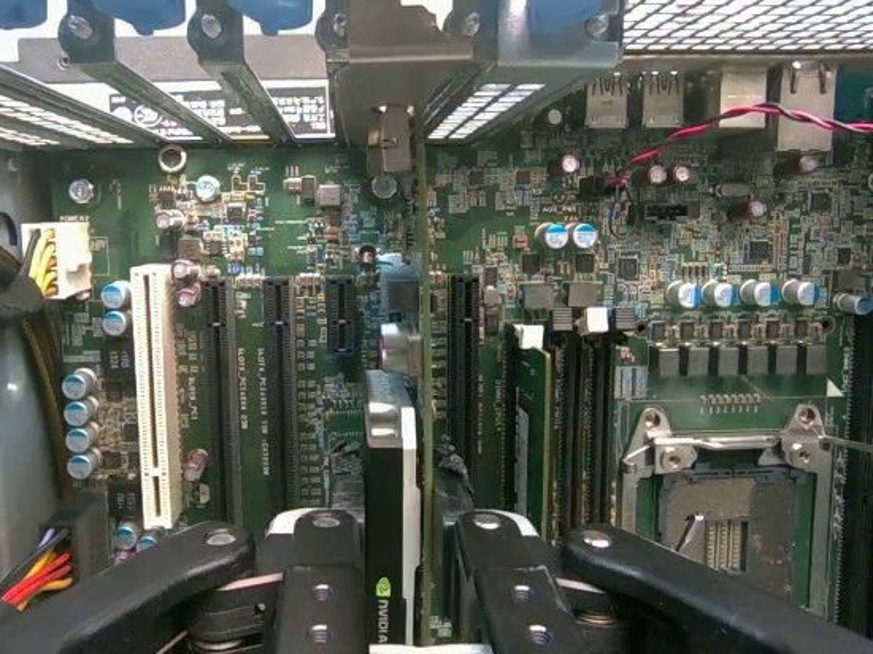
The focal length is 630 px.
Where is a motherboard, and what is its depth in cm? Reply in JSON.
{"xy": [642, 343], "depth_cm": 21.6}
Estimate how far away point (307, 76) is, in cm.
20.5
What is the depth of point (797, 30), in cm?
15.4
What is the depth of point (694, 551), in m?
0.221
